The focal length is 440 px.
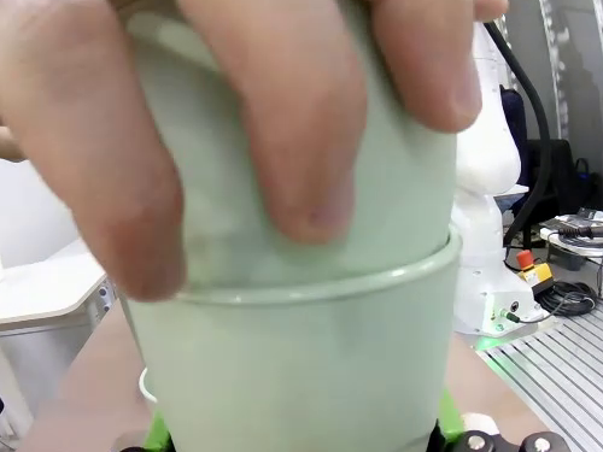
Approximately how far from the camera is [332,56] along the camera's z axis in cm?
5.8

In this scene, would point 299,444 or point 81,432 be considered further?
point 81,432

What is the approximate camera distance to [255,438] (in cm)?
8.2

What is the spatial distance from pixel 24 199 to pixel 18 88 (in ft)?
8.441

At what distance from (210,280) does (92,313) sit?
4.004 feet

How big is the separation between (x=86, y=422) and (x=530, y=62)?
416.8cm

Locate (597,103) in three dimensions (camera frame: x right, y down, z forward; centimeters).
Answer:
(232.0, -99.0, 277.5)

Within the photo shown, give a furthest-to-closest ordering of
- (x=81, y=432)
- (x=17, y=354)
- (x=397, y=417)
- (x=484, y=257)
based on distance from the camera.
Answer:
(x=17, y=354)
(x=484, y=257)
(x=81, y=432)
(x=397, y=417)

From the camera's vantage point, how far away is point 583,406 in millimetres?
552

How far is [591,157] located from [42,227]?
158.97 inches

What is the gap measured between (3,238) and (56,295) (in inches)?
44.79

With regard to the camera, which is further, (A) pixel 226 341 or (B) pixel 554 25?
(B) pixel 554 25

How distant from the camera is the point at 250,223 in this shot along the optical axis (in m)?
0.072

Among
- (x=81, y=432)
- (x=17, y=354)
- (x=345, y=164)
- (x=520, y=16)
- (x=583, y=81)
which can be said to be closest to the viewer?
(x=345, y=164)

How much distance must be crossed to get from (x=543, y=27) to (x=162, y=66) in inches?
159.68

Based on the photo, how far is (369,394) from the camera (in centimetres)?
8.2

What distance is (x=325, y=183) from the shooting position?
0.211 feet

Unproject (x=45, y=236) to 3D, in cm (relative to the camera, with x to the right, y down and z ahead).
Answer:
(-154.6, 4.7, 232.3)

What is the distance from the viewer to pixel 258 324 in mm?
77

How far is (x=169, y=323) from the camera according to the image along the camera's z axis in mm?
79

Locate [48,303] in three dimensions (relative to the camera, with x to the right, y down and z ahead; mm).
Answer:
(-663, 196, 1000)

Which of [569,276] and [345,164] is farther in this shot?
[569,276]

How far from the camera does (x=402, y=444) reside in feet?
0.302
